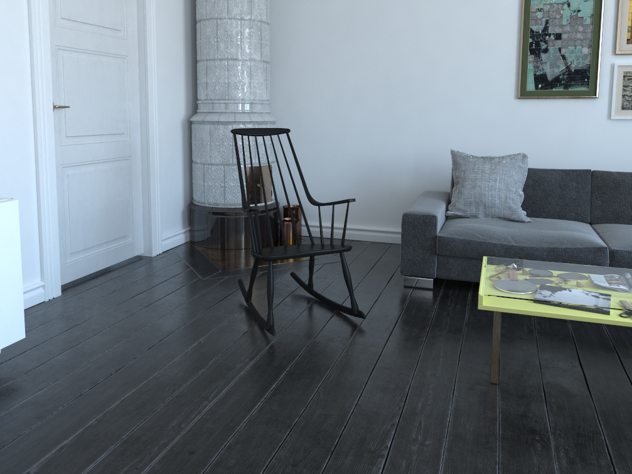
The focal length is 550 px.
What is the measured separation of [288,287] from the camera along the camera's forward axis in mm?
3568

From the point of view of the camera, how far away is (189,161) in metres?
4.65

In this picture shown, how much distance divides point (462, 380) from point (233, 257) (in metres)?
2.25

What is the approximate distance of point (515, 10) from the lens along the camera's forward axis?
13.2ft

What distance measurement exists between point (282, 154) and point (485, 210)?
1.92 meters

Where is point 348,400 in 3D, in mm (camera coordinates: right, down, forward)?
(124, 627, 2234)

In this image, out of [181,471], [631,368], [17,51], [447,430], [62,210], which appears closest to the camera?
[181,471]

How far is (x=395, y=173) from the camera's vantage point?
4598 mm

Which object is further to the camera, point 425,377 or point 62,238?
point 62,238

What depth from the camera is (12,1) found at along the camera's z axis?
2.82m

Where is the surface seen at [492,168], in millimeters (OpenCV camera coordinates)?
(1214, -469, 3763)

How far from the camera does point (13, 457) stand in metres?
1.88

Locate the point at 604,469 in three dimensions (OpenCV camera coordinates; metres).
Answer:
(0.91, 0.73, 1.84)

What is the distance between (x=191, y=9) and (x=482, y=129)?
258 cm

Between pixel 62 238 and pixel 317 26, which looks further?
pixel 317 26

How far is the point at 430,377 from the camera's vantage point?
7.93 feet

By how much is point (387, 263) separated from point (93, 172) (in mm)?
2143

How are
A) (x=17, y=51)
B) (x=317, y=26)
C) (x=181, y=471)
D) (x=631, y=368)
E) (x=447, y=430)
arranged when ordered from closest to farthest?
1. (x=181, y=471)
2. (x=447, y=430)
3. (x=631, y=368)
4. (x=17, y=51)
5. (x=317, y=26)

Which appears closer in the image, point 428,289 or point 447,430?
point 447,430

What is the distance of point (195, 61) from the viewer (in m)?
4.57

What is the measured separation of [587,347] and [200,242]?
2925mm

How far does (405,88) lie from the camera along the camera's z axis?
442 cm

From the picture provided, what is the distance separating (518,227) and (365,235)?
1498 mm
